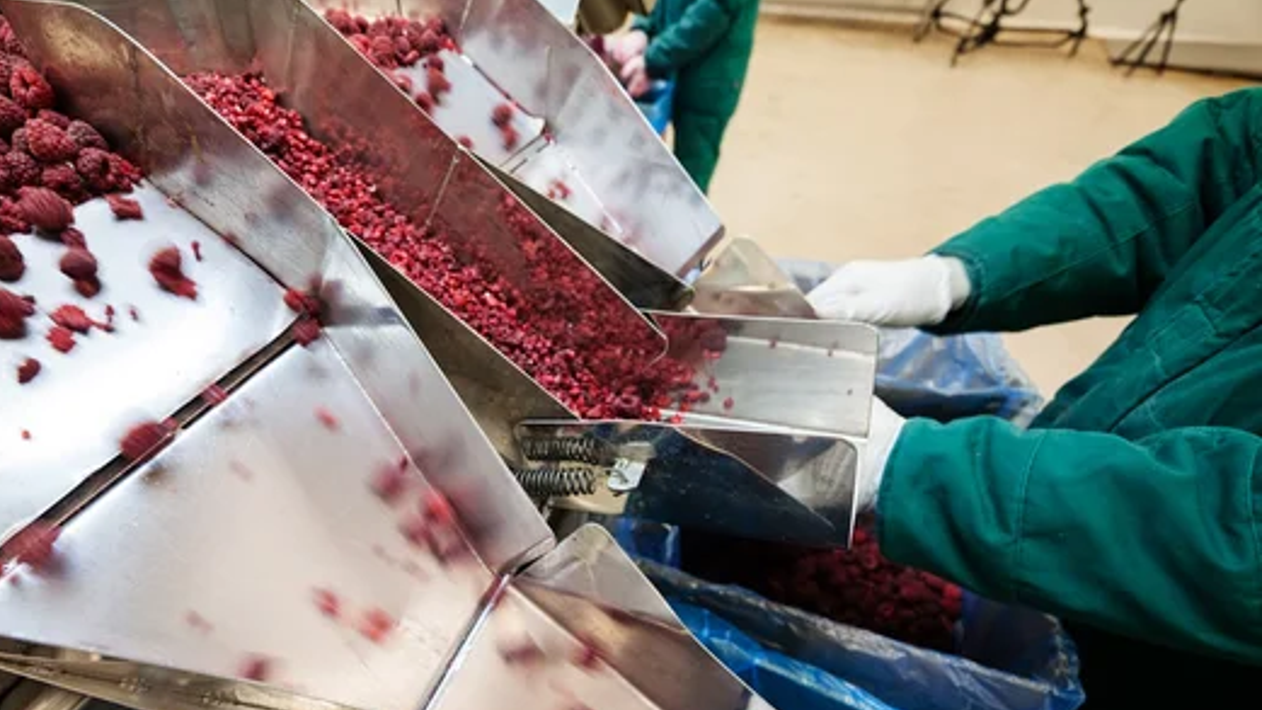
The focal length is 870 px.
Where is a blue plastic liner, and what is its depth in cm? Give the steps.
Location: (904, 677)
Opposite edges: (618, 536), (1083, 696)
Apparent size = sqrt((1083 - 618)**2 + (696 - 536)**2) = 492 px
Actual size ~ 44.1 cm
Distance = focal length * actual size / apparent size = 870 * 44.1 / 492 = 78.0 cm
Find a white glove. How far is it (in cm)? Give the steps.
Location: (895, 291)
Opposite edges: (810, 299), (967, 287)
Apparent size = sqrt((967 - 810)**2 + (299 - 287)**2) = 157 px
Actual size ~ 17.2 cm
Distance = focal length * actual size / apparent size = 870 * 17.2 / 157 = 95.3 cm
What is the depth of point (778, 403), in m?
0.746
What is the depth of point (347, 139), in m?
0.720
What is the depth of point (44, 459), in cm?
49.6
